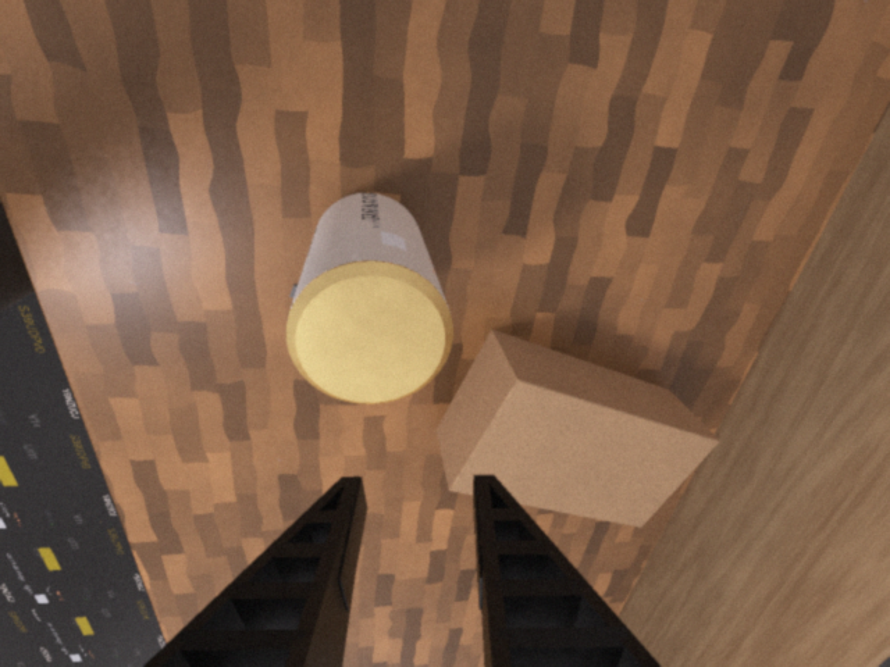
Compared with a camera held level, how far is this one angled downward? roughly 59°
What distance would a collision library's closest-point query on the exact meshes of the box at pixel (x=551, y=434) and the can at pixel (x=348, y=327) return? roughly 74 millimeters
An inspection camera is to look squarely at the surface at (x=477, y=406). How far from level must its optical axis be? roughly 0°
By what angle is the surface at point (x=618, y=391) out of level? roughly 90°
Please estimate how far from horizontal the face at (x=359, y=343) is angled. roughly 0°
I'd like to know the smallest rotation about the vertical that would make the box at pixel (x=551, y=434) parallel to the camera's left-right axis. roughly 25°
